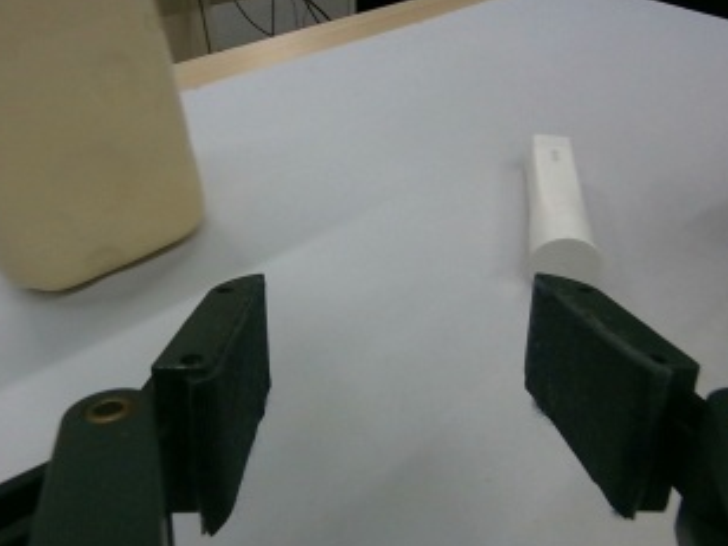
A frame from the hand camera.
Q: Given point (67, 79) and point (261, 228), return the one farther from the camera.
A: point (261, 228)
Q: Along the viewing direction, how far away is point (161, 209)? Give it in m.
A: 0.201
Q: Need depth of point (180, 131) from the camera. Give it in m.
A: 0.191
